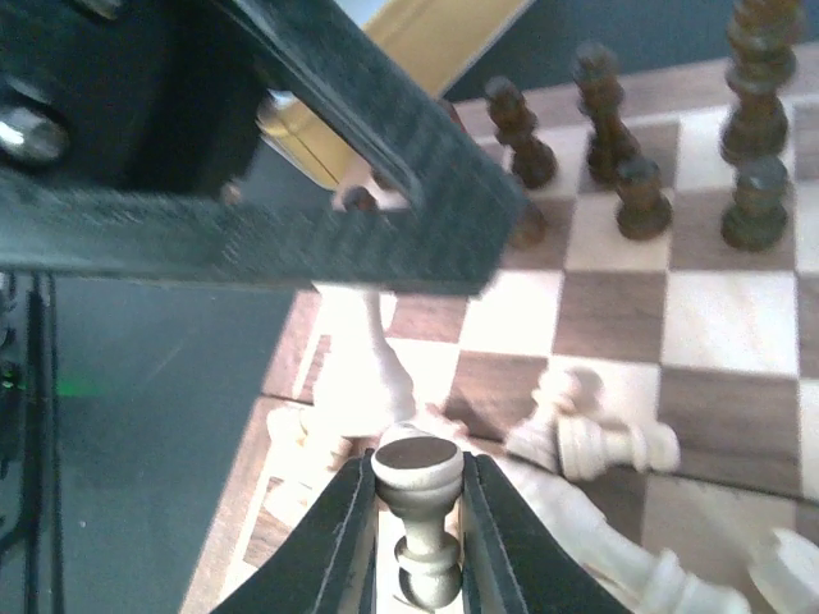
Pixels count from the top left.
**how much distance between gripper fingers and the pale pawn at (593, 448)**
about 5.3 cm

